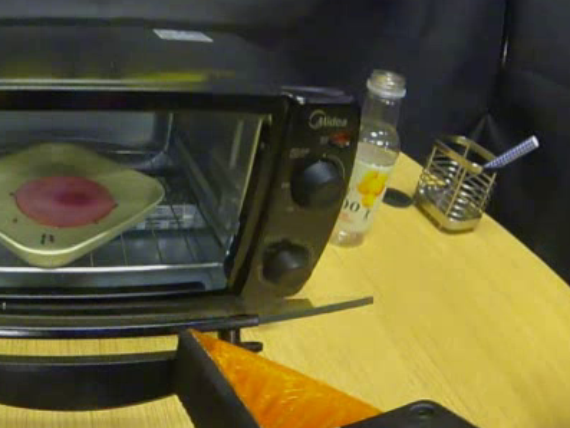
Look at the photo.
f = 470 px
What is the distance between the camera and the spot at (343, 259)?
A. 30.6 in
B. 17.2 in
B.
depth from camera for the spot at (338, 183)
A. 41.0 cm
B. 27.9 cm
B.
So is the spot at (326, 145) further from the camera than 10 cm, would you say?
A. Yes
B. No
A.
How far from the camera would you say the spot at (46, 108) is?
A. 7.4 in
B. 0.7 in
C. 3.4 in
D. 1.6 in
A.
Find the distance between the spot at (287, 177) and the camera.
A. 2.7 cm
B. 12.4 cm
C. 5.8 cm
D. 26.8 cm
D.
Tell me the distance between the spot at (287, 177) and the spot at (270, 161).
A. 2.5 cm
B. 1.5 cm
B.
